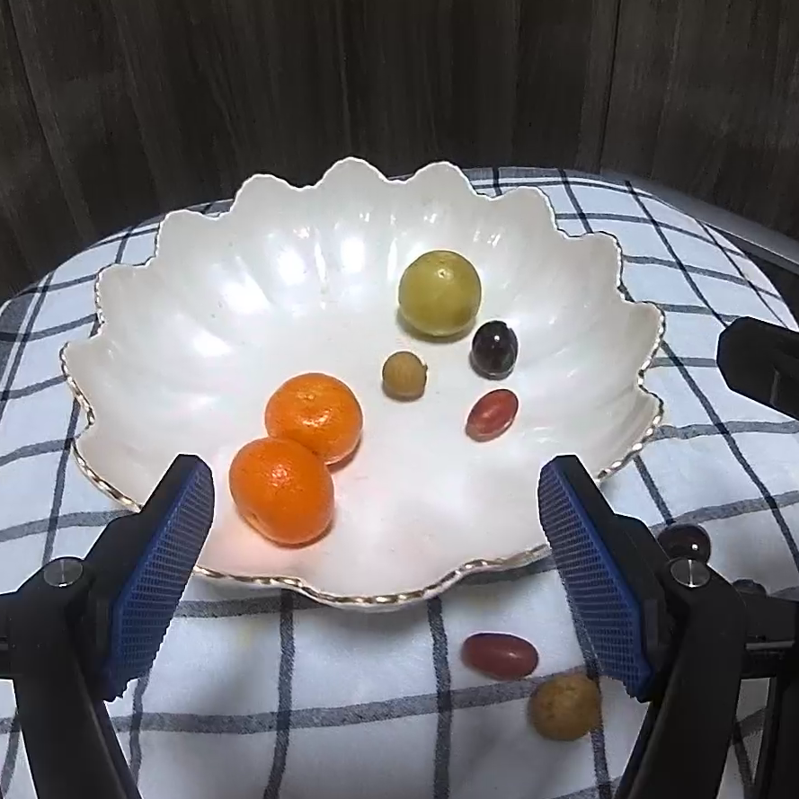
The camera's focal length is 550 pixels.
* **the yellow-green round fruit at column 439, row 294 grasp width:** 4.5cm.
* **camera range to the yellow-green round fruit at column 439, row 294:** 29.5cm.
